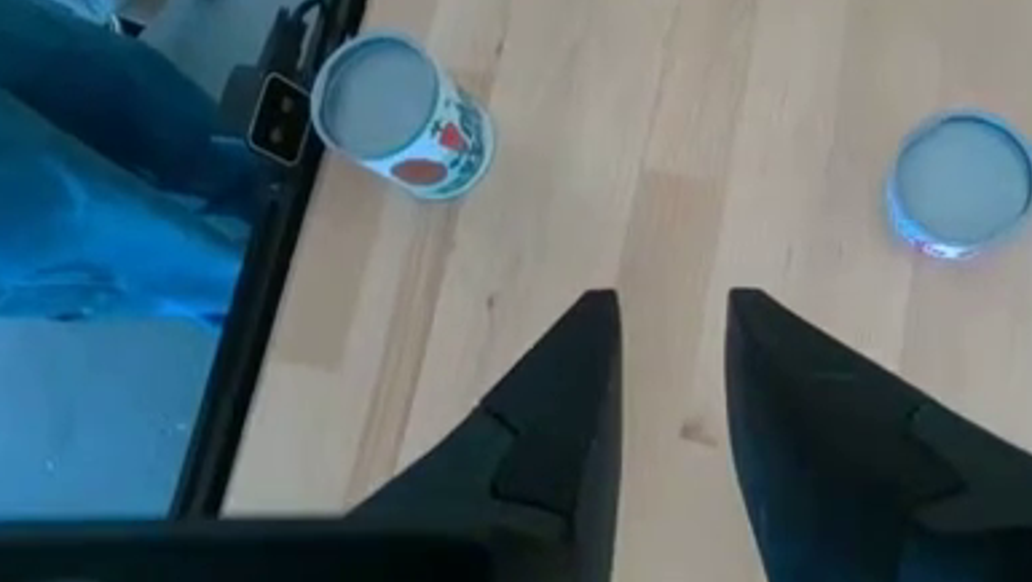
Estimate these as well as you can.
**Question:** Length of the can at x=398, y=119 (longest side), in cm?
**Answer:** Approximately 10.1 cm

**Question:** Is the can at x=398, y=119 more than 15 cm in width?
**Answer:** No

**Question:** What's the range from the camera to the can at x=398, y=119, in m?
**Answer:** Approximately 0.419 m

